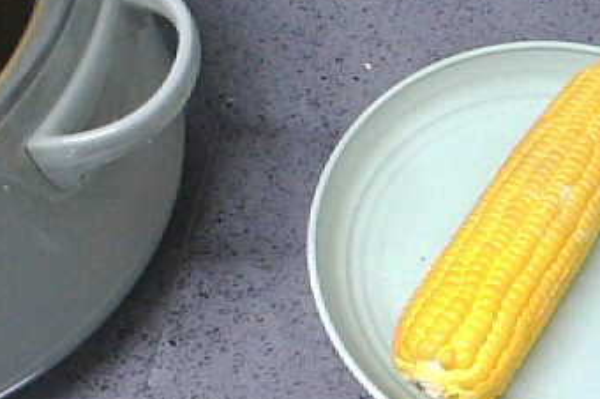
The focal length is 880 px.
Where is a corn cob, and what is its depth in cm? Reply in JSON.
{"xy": [484, 301], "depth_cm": 31.0}
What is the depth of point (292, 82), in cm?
41.9
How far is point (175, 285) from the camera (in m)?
0.374
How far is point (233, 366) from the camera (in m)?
0.357
